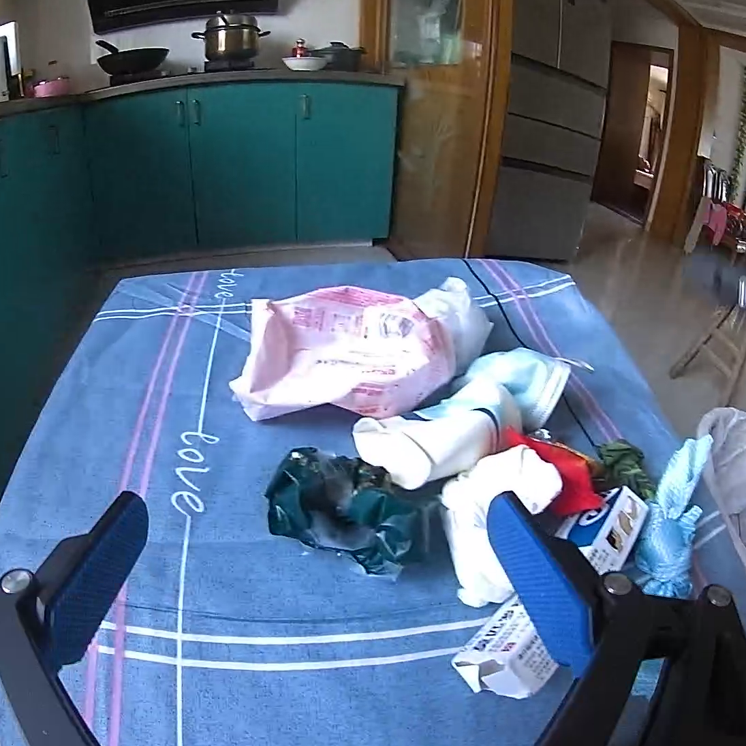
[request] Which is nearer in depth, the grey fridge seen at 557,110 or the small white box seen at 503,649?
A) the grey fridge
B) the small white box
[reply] B)
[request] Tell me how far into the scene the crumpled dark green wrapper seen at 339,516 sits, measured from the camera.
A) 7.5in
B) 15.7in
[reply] A)
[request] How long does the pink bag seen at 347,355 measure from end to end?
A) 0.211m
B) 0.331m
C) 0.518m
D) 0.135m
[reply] D)
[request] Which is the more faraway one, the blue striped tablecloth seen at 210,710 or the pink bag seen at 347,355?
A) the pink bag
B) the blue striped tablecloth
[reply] A)
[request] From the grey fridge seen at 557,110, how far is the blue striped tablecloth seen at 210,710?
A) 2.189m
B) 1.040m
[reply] A)
